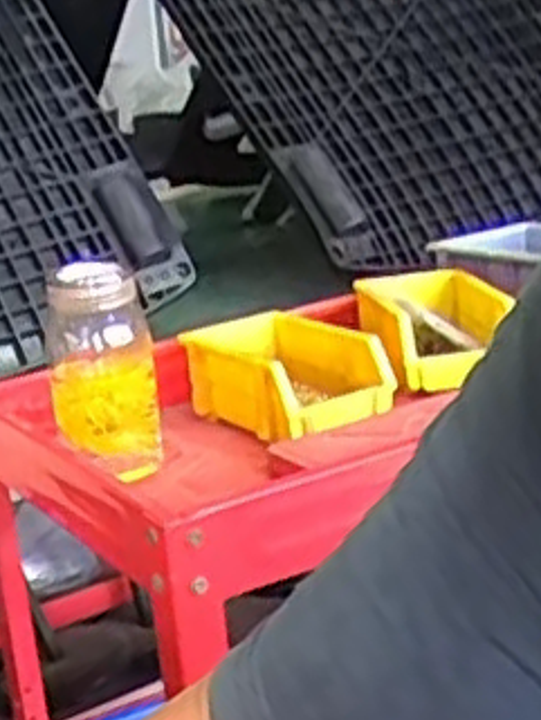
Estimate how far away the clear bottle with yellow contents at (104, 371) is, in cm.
96.4
